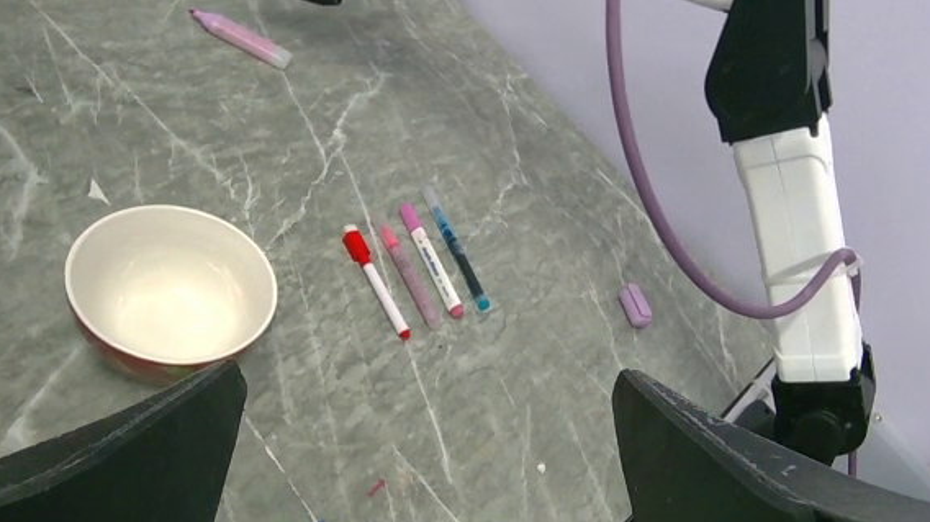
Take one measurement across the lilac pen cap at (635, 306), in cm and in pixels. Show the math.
Real span ≈ 4.5 cm
Opposite edges: (626, 287), (646, 326)
Apparent span = sqrt((646 - 626)^2 + (326 - 287)^2) = 44 px
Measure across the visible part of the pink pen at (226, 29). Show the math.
Real span ≈ 10.8 cm
Opposite edges: (189, 10), (289, 62)
Apparent span = sqrt((289 - 189)^2 + (62 - 10)^2) = 113 px
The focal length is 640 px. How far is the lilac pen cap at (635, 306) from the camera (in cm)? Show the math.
Depth = focal length * real span / apparent span = 640 * 4.5 / 44 = 65.5 cm
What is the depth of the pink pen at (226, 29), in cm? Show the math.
Depth = focal length * real span / apparent span = 640 * 10.8 / 113 = 61.2 cm
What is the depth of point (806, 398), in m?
0.49
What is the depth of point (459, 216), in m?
0.63
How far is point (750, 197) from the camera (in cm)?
46.0
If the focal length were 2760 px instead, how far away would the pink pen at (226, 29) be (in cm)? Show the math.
Depth = focal length * real span / apparent span = 2760 * 10.8 / 113 = 263.8 cm
